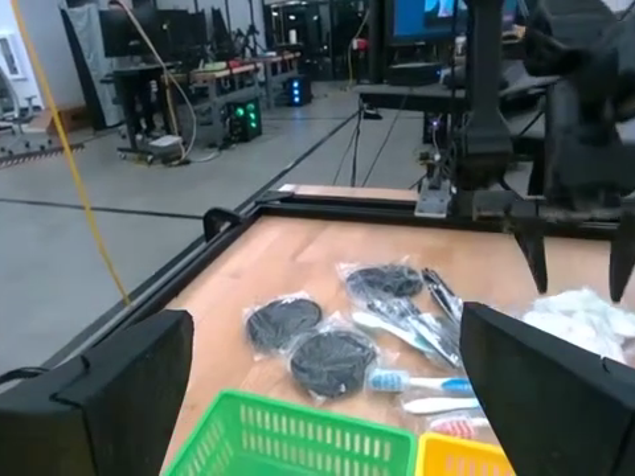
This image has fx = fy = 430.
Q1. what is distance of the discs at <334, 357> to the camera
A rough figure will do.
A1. 43 centimeters from the camera.

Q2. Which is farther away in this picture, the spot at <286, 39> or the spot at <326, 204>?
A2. The spot at <286, 39>, it's more distant.

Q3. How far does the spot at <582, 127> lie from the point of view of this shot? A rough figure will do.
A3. Its depth is about 38 centimeters.

